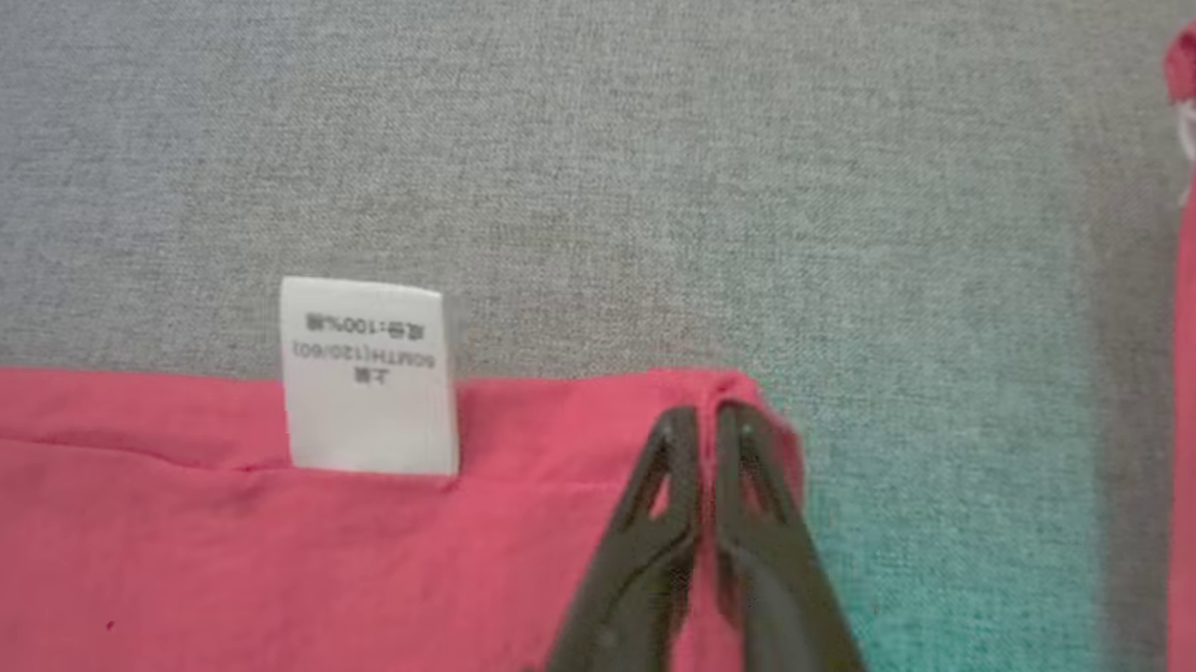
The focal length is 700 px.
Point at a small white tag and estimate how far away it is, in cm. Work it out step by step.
Location: (363, 339)
Opposite edges: (369, 283), (369, 470)
Apparent size = 470 - 283 = 187 px
Actual size: about 3.0 cm
Distance from the camera = focal length * actual size / apparent size = 700 * 3.0 / 187 = 11.2 cm
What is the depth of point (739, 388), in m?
0.123
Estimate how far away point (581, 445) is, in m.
0.112
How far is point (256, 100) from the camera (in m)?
0.153
